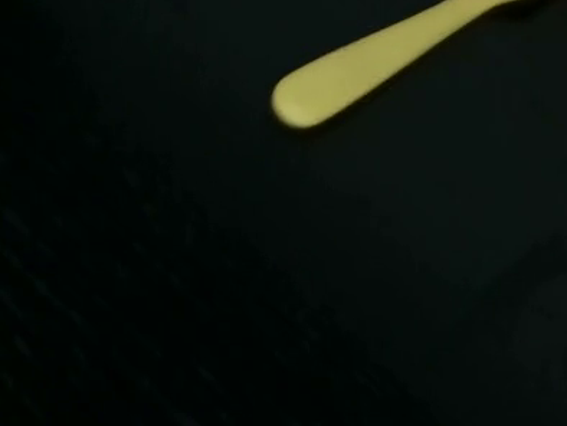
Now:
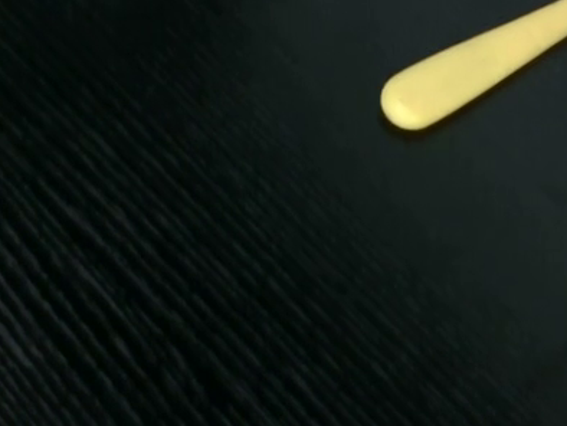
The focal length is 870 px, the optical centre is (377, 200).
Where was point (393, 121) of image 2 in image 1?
[285, 121]
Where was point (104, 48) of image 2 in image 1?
out of view
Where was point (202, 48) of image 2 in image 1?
[95, 54]
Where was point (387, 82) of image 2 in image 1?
[278, 84]
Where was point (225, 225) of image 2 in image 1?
[124, 224]
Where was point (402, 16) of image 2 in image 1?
[292, 20]
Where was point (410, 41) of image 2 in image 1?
[301, 43]
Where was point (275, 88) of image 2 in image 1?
[170, 91]
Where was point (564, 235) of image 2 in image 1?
[453, 221]
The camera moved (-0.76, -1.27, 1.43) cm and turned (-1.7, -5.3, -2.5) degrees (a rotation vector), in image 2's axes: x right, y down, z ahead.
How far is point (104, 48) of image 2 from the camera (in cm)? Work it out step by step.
Same point in image 1: out of view, so can't triangulate
Depth ≈ 31.9 cm
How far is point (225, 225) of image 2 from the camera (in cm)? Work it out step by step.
Same point in image 1: (124, 224)
Lens distortion: small
With the camera's turn undone = (124, 224) rotated by (1.7, 5.3, 2.5) degrees = (209, 189)
Disparity in y = 189 − 225 = -36 px
Pixels from centre = 189 − 200 = -11 px
Depth = (focal length × move down − pixels from centre × move ahead) ÷ disparity = (870 × (-1.27) − (-11) × 1.43) ÷ (-36) = (-1104.9 − (-15.73)) ÷ (-36) = -1089.17 ÷ (-36) = 30.3 cm
